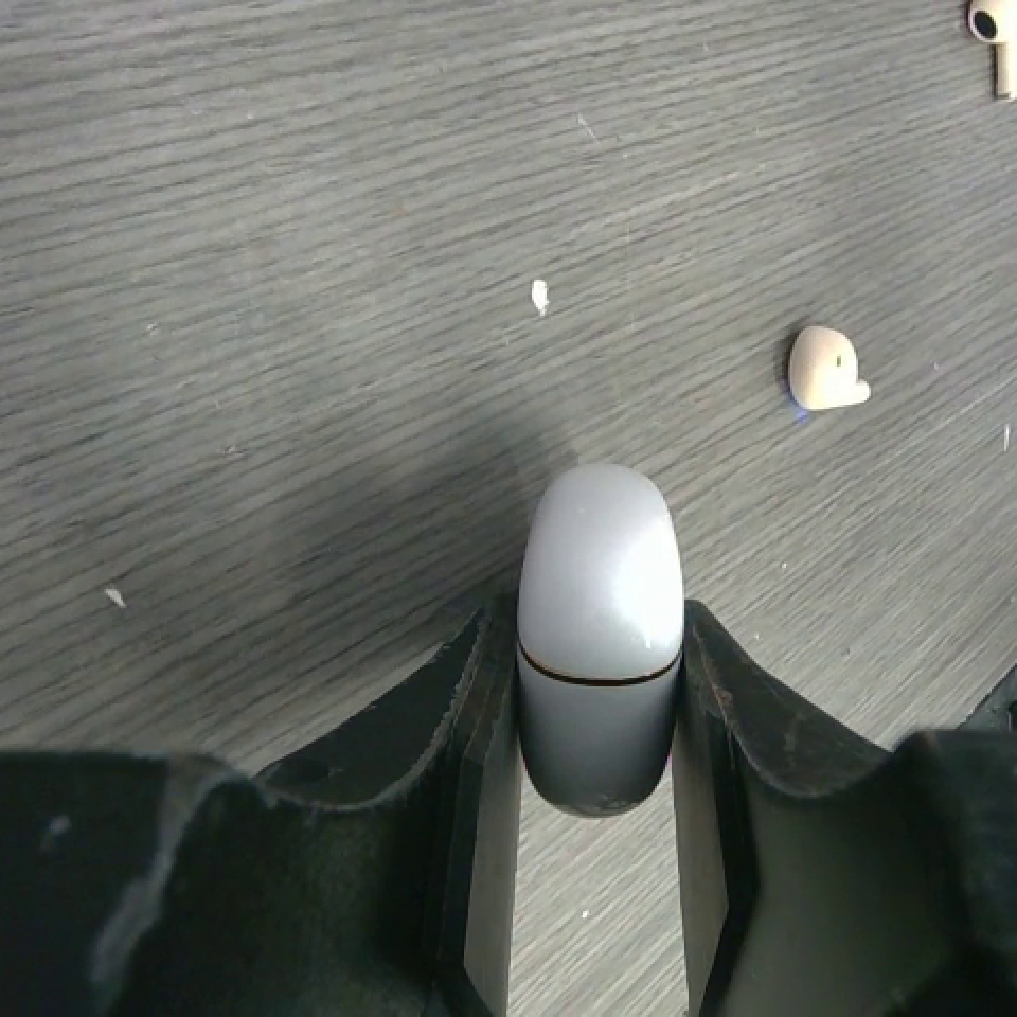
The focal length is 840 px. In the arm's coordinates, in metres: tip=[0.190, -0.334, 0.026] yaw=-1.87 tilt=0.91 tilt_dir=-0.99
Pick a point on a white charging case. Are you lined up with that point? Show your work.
White charging case: at (600, 615)
Where the gripper would land, going straight down: (549, 595)
Gap right in the image ~ -0.024 m (measured in the arm's xy plane; from this camera angle, the point appears right of the landing spot)
Gap up in the image ~ 0.014 m (measured in the arm's xy plane; from this camera angle, the point appears below the landing spot)
Image right, in the arm's axes = (cos(yaw), sin(yaw)) = (cos(-1.87), sin(-1.87)) = (-0.295, -0.956)
Image up, in the arm's axes = (-sin(yaw), cos(yaw)) = (0.956, -0.295)
Move = gap right * image right + gap up * image up = -0.024 * (-0.295, -0.956) + 0.014 * (0.956, -0.295) = (0.020, 0.019) m
New position = tip + move = (0.190, -0.334) + (0.020, 0.019) = (0.210, -0.315) m
Length of the move = sqrt(0.020**2 + 0.019**2) = 0.028 m
Lined up (within 0.02 m)? 0.028 >= 0.02, so no
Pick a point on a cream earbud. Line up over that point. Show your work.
Cream earbud: at (825, 367)
Where the gripper would land, going straight down: (549, 595)
Gap right in the image ~ 0.065 m
Gap up in the image ~ 0.042 m
Image right, in the arm's axes = (cos(yaw), sin(yaw)) = (cos(-1.87), sin(-1.87)) = (-0.295, -0.956)
Image up, in the arm's axes = (-sin(yaw), cos(yaw)) = (0.956, -0.295)
Move = gap right * image right + gap up * image up = 0.065 * (-0.295, -0.956) + 0.042 * (0.956, -0.295) = (0.021, -0.075) m
New position = tip + move = (0.190, -0.334) + (0.021, -0.075) = (0.211, -0.409) m
Length of the move = sqrt(0.021**2 + (-0.075)**2) = 0.078 m
Lined up before moving (within 0.02 m)? 0.078 >= 0.02, so no
